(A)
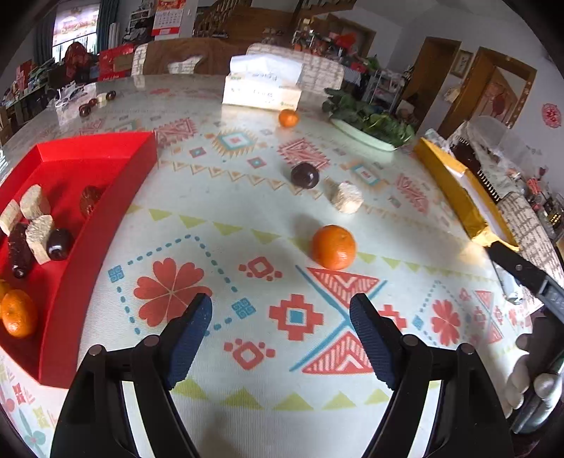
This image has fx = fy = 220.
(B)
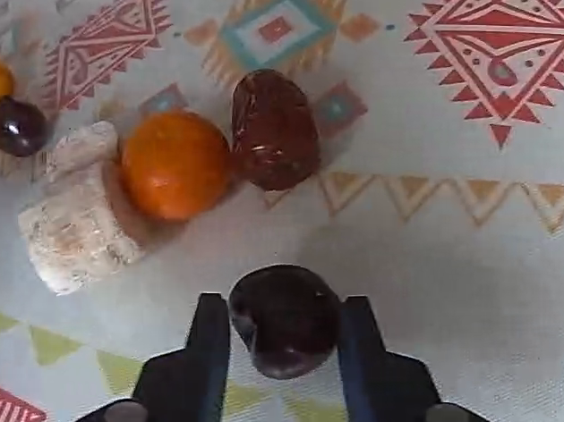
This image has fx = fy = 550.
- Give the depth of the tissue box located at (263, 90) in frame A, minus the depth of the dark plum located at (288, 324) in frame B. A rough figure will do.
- 8 inches
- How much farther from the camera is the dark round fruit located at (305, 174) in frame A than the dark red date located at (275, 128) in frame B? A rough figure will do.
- 2 inches
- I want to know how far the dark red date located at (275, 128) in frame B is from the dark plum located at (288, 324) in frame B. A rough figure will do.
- approx. 2 inches
